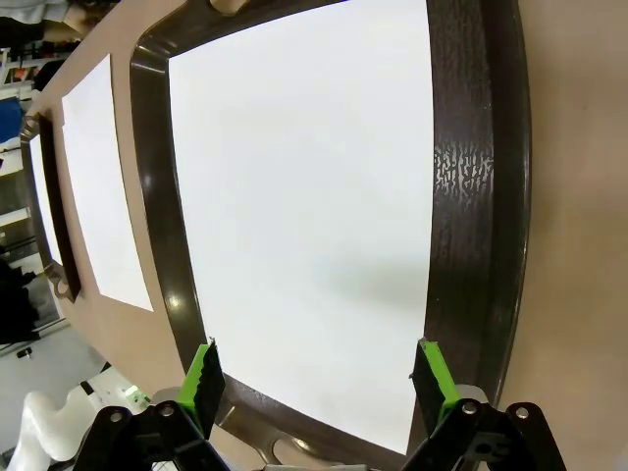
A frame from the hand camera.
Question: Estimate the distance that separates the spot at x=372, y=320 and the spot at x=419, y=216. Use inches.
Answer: approx 2.8 inches

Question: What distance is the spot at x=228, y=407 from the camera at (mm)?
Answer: About 353 millimeters from the camera.

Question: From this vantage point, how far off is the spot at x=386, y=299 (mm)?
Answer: Somewhere near 201 millimeters.

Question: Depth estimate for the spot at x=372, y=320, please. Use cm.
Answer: 21.0 centimeters.

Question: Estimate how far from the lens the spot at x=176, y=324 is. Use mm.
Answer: Somewhere near 319 millimeters.

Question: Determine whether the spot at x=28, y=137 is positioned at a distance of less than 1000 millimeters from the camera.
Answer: yes

